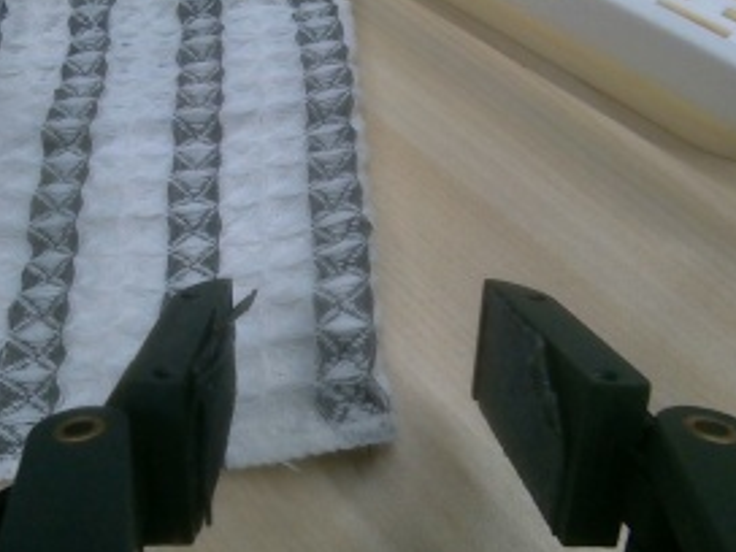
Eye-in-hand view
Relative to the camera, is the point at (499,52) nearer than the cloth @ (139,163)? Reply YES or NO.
NO
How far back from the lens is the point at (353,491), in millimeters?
roughly 123 millimeters
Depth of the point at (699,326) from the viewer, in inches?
roughly 5.7 inches
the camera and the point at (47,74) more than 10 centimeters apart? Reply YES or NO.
YES
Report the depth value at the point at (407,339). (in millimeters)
roughly 140 millimeters
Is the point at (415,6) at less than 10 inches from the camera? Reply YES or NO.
YES
